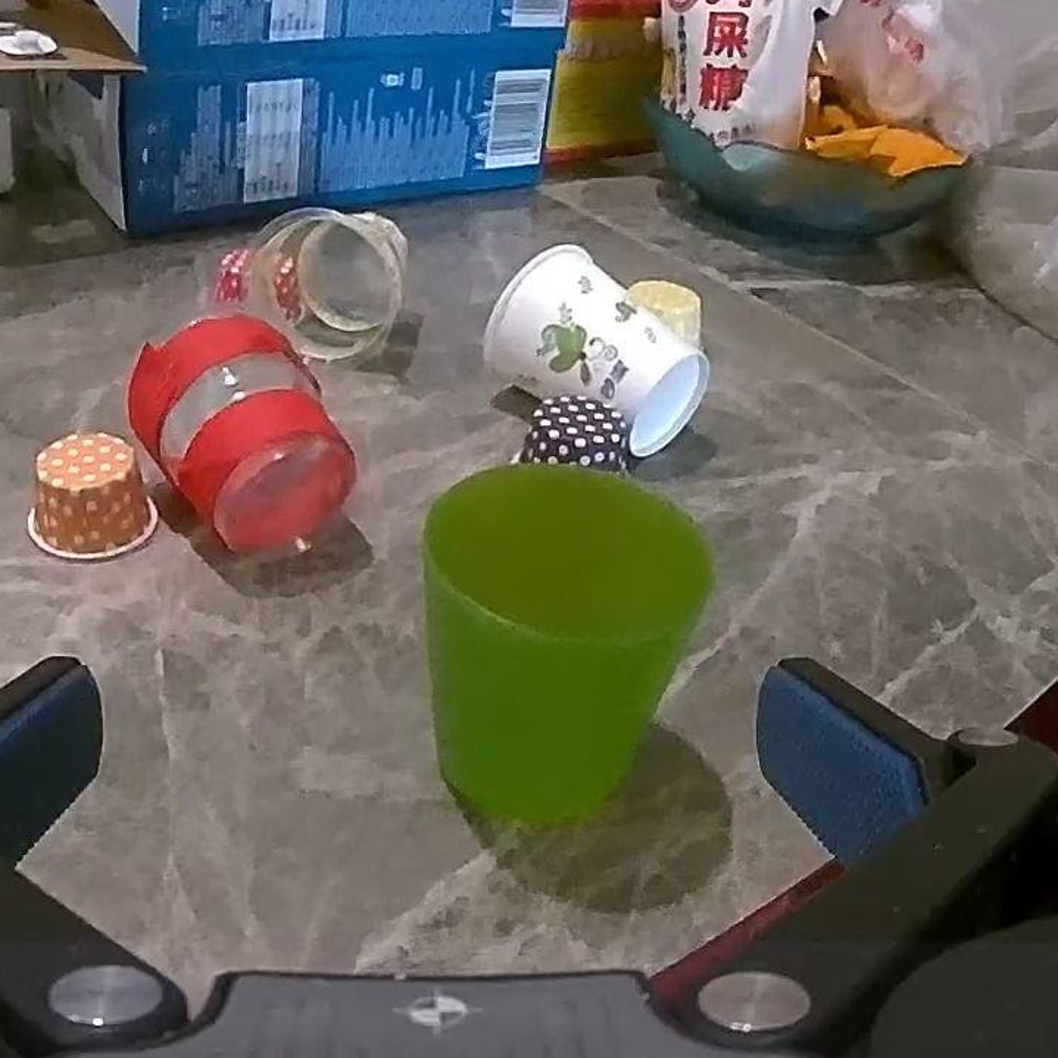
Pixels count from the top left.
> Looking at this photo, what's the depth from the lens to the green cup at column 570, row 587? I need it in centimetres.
About 30.6 centimetres.
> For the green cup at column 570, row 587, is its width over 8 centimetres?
No.
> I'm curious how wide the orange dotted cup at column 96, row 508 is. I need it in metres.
About 0.042 metres.
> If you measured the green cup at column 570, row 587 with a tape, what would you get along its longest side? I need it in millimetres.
About 100 millimetres.
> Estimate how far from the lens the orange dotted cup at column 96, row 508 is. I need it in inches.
About 14.9 inches.
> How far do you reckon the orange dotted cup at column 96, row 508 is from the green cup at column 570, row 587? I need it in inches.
About 6.9 inches.
